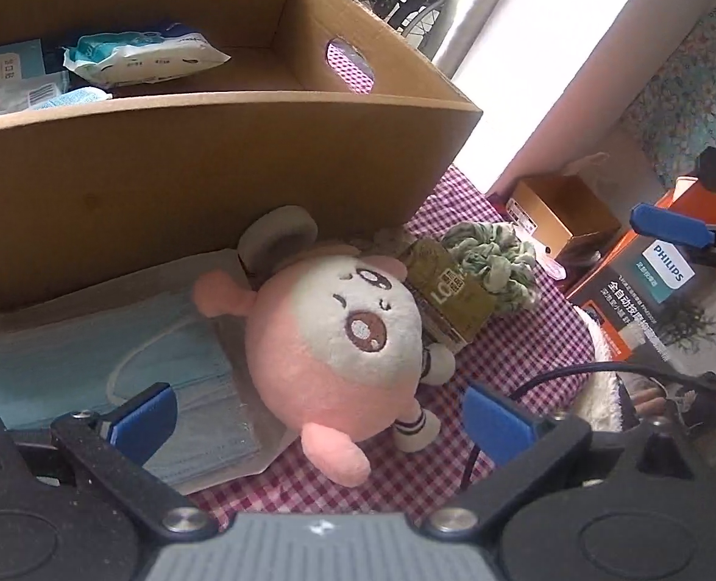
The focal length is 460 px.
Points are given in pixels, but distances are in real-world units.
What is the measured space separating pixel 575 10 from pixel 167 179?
102.5cm

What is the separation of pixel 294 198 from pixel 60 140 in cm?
13.8

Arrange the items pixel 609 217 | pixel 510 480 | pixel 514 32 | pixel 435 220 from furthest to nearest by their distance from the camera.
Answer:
pixel 609 217 → pixel 514 32 → pixel 435 220 → pixel 510 480

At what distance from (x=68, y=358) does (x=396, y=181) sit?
22.3 cm

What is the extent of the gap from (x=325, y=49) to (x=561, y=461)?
0.41m

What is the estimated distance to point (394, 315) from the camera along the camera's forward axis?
0.20 m

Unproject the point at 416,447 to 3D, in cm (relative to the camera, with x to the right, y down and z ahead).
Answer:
(3.4, 8.9, 24.5)

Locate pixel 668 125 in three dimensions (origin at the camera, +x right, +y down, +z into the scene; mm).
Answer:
(975, -496, 1096)

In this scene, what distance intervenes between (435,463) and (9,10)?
482 millimetres

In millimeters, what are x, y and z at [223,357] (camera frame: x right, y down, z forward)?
(-66, 34, 217)

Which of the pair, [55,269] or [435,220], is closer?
[55,269]

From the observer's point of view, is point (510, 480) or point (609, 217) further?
point (609, 217)

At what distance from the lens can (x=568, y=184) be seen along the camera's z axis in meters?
1.25

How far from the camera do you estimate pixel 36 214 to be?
157 millimetres

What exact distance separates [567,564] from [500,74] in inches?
46.26

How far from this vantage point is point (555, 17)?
84.1 centimetres

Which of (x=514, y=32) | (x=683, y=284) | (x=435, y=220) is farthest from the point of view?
(x=514, y=32)

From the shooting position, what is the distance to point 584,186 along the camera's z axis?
124.3 centimetres

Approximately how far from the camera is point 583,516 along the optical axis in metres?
0.06

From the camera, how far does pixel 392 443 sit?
24.8 centimetres

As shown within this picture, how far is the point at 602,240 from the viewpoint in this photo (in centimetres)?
111.2

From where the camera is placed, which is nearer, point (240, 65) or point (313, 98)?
point (313, 98)

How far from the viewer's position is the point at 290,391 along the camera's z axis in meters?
0.18
